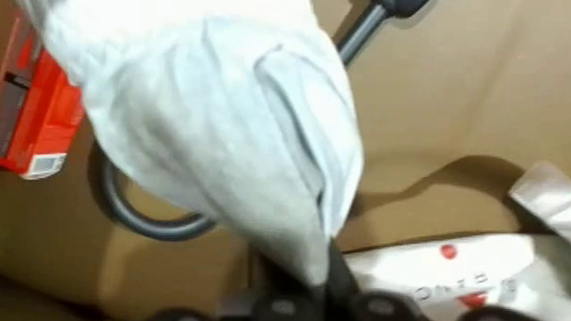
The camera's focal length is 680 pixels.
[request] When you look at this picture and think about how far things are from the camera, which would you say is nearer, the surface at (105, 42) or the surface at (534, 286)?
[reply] the surface at (105, 42)
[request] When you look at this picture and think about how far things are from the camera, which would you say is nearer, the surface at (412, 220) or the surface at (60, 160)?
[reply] the surface at (60, 160)
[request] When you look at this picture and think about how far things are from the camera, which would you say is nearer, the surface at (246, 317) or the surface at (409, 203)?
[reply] the surface at (246, 317)
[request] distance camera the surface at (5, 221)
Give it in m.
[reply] approx. 0.515 metres
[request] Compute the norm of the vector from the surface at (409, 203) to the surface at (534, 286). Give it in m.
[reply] approx. 0.136 metres
